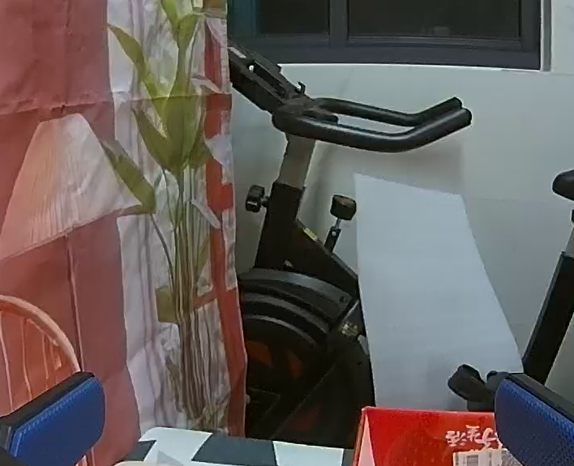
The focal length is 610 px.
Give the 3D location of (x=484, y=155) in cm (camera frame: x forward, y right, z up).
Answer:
(133.7, 45.3, 17.9)

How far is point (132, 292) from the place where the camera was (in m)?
0.76

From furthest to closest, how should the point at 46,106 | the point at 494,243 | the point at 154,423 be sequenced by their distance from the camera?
the point at 494,243, the point at 154,423, the point at 46,106

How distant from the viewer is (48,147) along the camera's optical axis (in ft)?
1.84

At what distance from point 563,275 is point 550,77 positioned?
1.576 ft

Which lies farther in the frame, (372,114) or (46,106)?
(372,114)

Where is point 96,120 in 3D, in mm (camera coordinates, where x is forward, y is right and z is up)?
(642, -212, 125)

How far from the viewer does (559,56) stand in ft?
4.09

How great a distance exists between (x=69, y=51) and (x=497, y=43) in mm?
1146

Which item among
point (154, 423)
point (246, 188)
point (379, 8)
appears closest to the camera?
point (154, 423)

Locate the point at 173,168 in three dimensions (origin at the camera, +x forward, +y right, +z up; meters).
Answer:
(0.853, -0.162, 0.092)

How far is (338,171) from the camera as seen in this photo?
1365 mm

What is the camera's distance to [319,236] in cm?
121.8

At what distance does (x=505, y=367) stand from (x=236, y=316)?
21.32 inches

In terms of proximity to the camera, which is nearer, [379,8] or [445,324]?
[445,324]

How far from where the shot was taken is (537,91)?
4.194 feet

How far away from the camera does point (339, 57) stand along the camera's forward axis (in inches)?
57.33

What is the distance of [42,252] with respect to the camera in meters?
0.56

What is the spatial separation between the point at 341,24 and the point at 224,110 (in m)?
0.61

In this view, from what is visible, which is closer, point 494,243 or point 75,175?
point 75,175

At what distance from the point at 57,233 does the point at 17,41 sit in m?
0.20

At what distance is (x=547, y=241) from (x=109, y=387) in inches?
41.41

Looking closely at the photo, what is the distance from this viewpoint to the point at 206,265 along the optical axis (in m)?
0.98
